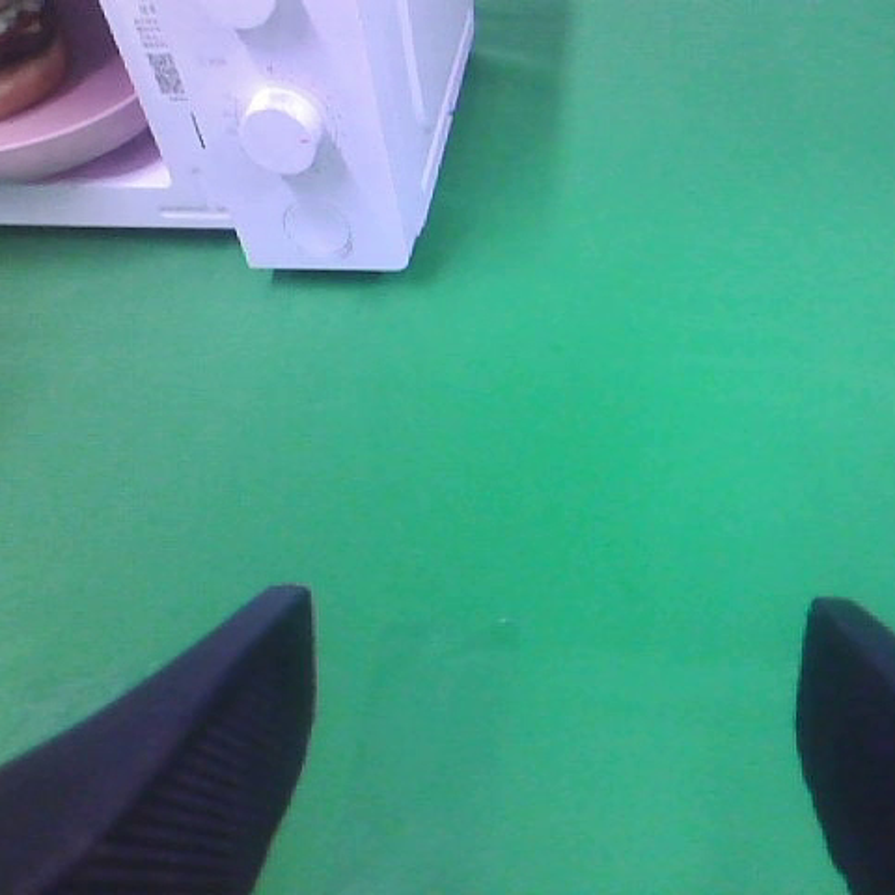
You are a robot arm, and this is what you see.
Operator: fingertips to the microwave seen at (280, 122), forward component along the gripper's pointing direction only? Use centimetres. No need to be exact.
Robot: The forward offset of the microwave from the gripper's fingertips along the tool axis is 36 cm.
Operator: does the gripper need to shift left to line up with the microwave
Write 1 for yes and 0 for no.
Robot: 1
Operator: Relative to the claw's center line in the wrist camera, how far up or down is the microwave? Use centimetres. No need to be exact.
Robot: For the arm to point straight at the microwave, its up/down shift in the gripper's own frame is 4 cm up.
